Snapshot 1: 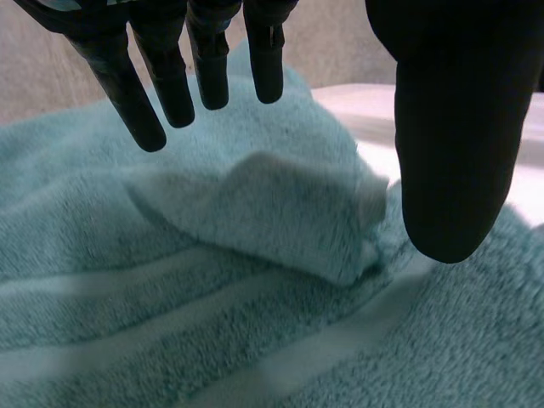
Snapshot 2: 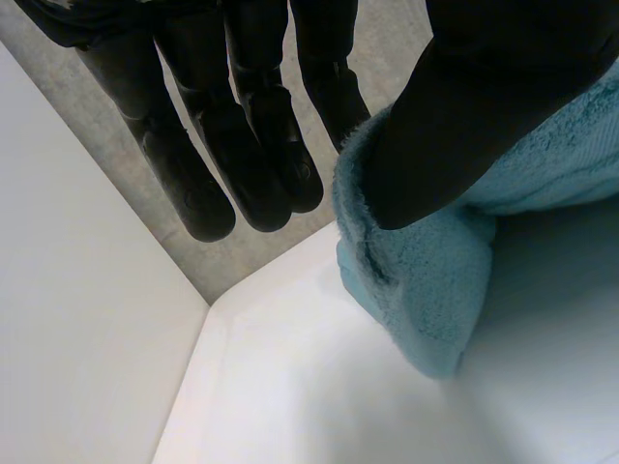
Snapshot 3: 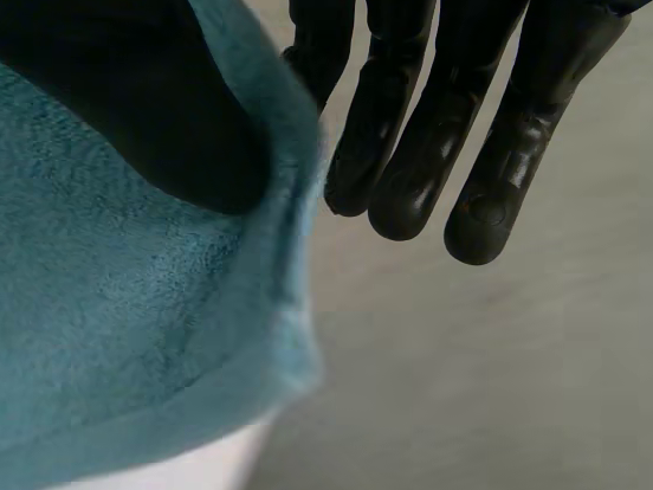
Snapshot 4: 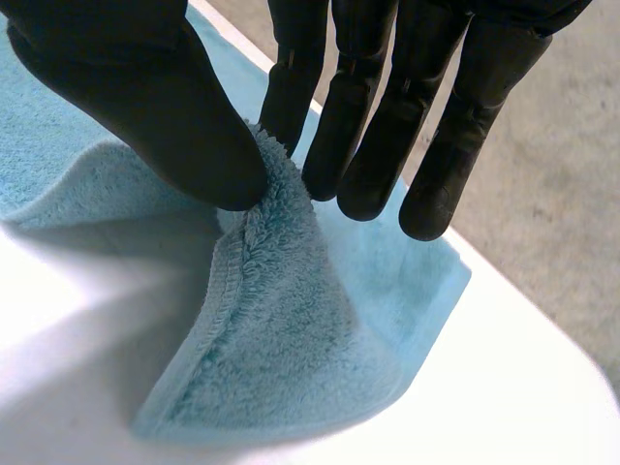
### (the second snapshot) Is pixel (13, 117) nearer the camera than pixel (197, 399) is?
No

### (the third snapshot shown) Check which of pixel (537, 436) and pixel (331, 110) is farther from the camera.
Of pixel (537, 436) and pixel (331, 110), the one with the larger depth is pixel (537, 436).

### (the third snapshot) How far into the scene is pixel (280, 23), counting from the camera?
The photo places pixel (280, 23) at a depth of 0.548 m.

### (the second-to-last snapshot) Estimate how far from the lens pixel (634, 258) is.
Measured from the camera, pixel (634, 258) is 0.574 m away.

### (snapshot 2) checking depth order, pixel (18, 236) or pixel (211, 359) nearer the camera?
Of pixel (211, 359) and pixel (18, 236), the one nearer the lens is pixel (18, 236).

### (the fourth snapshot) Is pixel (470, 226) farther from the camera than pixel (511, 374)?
Yes

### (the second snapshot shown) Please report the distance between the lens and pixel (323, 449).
Looking through the camera, pixel (323, 449) is about 0.230 m away.

